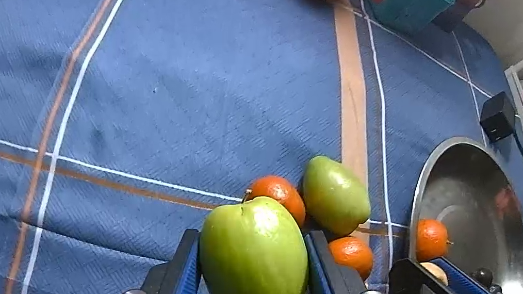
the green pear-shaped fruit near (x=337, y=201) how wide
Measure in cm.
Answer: 4.9 centimetres
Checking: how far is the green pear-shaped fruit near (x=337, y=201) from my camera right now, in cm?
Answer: 18.2 centimetres
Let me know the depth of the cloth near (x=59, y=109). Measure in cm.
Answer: 17.2 centimetres
